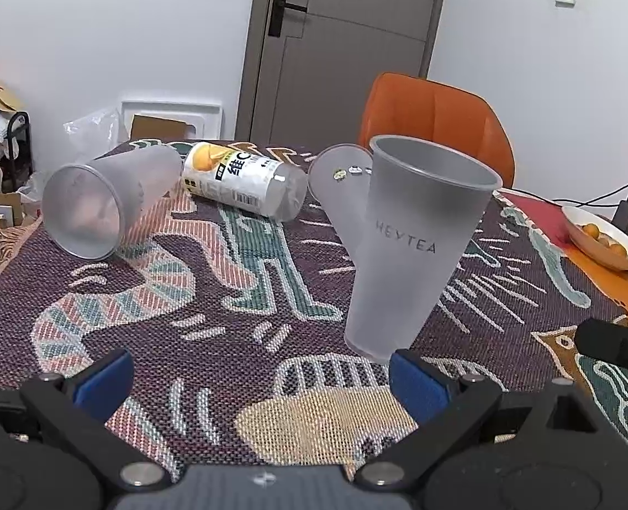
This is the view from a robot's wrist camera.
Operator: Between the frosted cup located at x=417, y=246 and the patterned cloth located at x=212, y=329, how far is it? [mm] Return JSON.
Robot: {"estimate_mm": 153}
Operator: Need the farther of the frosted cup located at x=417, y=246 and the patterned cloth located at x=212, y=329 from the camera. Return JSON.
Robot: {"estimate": "patterned cloth"}
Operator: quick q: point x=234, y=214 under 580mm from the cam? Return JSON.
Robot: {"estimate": true}
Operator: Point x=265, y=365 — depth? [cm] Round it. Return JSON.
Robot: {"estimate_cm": 27}
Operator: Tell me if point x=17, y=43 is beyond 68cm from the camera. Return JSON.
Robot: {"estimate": true}
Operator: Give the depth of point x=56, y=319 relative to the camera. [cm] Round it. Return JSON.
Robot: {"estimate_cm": 25}
